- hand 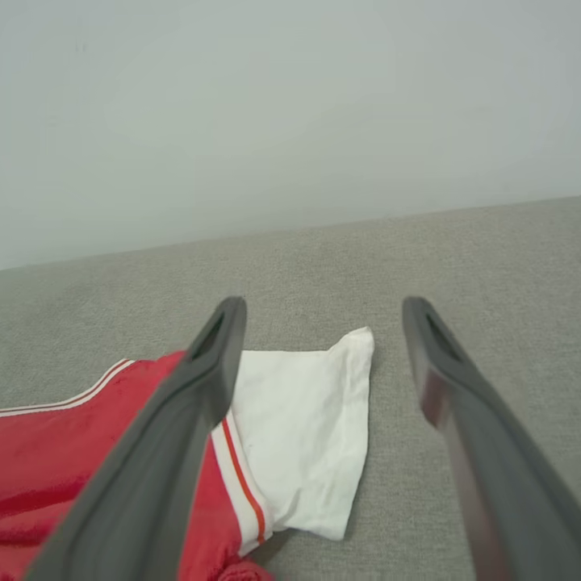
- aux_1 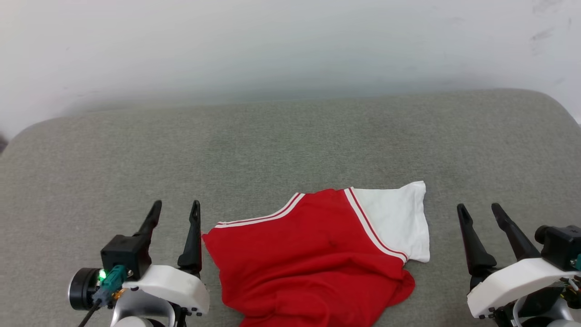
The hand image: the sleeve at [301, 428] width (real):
8.9 cm
